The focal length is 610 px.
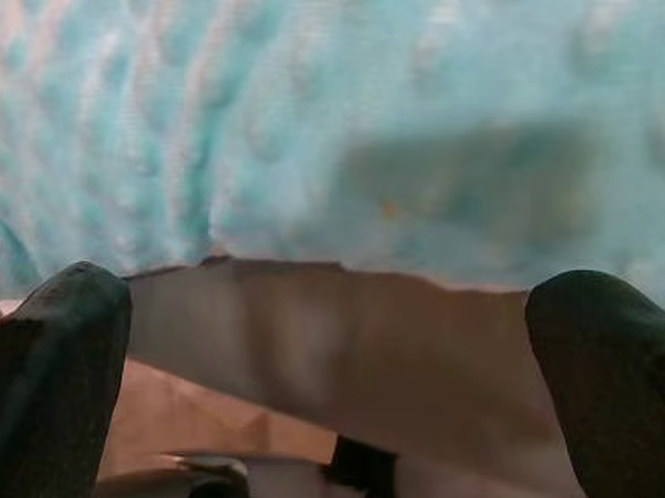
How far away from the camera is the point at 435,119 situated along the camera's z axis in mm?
108

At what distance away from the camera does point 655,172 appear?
0.335 ft

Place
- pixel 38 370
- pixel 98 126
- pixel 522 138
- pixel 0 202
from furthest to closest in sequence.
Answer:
pixel 0 202 > pixel 98 126 > pixel 522 138 > pixel 38 370

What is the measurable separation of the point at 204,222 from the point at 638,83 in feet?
0.320

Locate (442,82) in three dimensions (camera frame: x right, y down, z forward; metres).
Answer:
(0.018, -0.028, 0.104)

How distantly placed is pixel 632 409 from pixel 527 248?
43 mm

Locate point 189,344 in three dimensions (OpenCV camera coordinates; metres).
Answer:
(-0.061, 0.041, 0.256)

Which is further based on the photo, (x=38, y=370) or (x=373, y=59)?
(x=373, y=59)

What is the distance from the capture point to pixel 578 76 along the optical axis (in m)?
0.099

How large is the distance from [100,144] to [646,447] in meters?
0.131

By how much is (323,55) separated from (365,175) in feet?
0.078

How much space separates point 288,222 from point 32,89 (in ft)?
0.250

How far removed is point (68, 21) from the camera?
0.137m

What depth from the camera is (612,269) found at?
0.111m

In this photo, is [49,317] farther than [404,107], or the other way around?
[404,107]

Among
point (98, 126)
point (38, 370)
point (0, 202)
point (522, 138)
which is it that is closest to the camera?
point (38, 370)

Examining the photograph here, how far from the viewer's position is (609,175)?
106mm

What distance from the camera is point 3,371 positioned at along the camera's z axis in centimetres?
6.4

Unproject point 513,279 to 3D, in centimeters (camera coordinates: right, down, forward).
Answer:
(3.5, 0.6, 12.1)

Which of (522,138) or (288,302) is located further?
(288,302)

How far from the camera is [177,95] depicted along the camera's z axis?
0.132m

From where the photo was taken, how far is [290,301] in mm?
216

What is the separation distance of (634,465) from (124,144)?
0.122 metres
